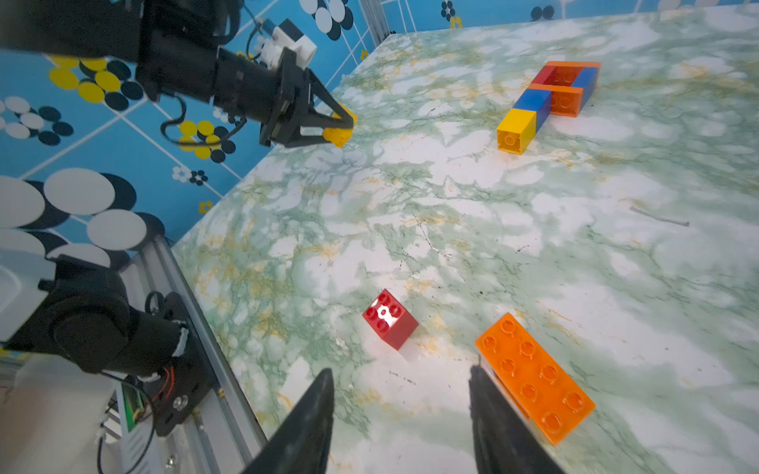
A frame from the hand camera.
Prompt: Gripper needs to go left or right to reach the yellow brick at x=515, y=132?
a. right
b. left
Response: a.

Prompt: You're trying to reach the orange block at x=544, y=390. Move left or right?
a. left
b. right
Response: b.

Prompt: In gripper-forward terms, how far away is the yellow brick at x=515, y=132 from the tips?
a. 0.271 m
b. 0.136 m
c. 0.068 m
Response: a.

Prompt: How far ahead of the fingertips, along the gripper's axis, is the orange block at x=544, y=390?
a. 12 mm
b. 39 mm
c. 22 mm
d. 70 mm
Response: b.

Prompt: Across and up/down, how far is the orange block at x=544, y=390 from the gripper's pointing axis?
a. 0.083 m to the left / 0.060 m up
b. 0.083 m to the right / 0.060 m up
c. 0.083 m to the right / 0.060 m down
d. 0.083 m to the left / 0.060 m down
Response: c.

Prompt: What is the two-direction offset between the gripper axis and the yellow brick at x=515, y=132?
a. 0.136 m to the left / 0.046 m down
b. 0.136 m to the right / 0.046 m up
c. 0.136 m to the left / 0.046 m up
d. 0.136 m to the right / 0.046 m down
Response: b.

